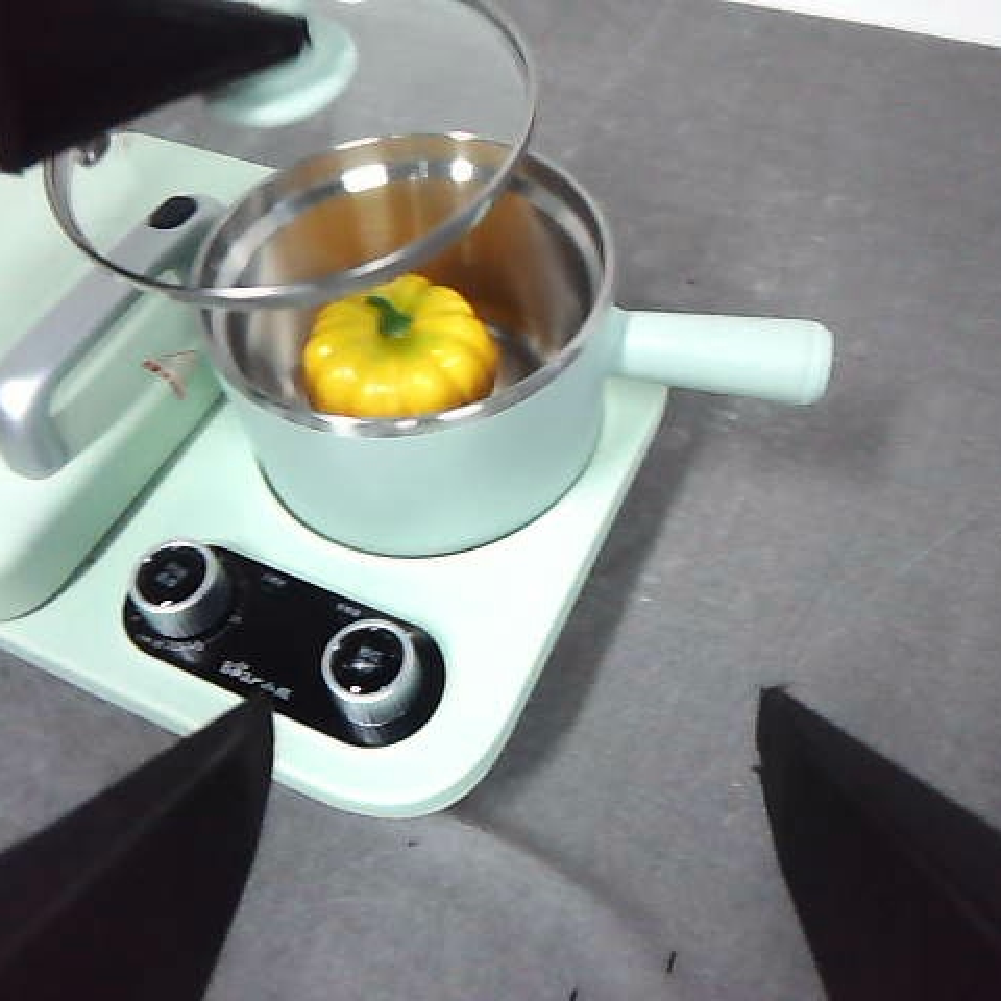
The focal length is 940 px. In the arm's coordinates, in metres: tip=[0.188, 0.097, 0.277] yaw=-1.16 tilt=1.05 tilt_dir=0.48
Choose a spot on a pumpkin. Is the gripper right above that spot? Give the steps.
Pumpkin: at (401, 351)
Spot straight below the gripper: below the picture
Offset right in the picture ~ -0.062 m
Offset up in the picture ~ 0.224 m
Picture right, in the arm's axes = (cos(yaw), sin(yaw)) = (cos(-1.16), sin(-1.16)) = (0.399, -0.917)
Picture up, in the arm's axes = (-sin(yaw), cos(yaw)) = (0.917, 0.399)
Move = offset right * picture right + offset up * picture up = -0.062 * (0.399, -0.917) + 0.224 * (0.917, 0.399) = (0.181, 0.146) m
Target = tip + move = (0.188, 0.097) + (0.181, 0.146) = (0.369, 0.243) m
Distance to move = sqrt(0.181**2 + 0.146**2) = 0.233 m
Lined up (within 0.02 m)? 0.233 >= 0.02, so no
